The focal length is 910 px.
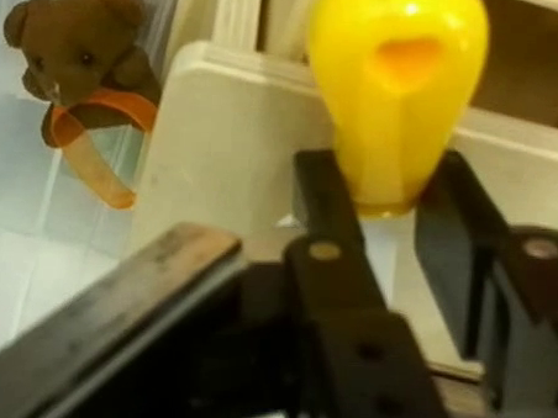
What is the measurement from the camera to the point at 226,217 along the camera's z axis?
18.4 cm

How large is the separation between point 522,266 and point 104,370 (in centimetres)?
6.0

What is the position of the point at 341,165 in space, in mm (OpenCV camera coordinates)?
(11, -8, 160)

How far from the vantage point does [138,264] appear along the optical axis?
12.1cm

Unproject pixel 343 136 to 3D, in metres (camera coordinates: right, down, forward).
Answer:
(0.011, -0.013, 0.155)

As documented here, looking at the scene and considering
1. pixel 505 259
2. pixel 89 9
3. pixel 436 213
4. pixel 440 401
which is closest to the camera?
pixel 440 401

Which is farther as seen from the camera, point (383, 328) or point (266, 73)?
point (266, 73)

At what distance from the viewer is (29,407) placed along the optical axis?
9.4 centimetres

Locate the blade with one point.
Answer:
[379, 250]

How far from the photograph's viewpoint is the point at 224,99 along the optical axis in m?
0.165

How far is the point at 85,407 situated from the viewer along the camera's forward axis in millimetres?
97

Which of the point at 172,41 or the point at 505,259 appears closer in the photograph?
the point at 505,259

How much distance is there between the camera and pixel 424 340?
0.675 feet

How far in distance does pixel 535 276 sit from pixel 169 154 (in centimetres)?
7.7

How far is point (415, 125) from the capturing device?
5.84 inches

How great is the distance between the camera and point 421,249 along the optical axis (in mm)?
175

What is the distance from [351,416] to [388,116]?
0.068 metres

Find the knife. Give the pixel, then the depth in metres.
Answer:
(395, 111), 0.145 metres

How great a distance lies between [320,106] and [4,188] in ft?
0.723
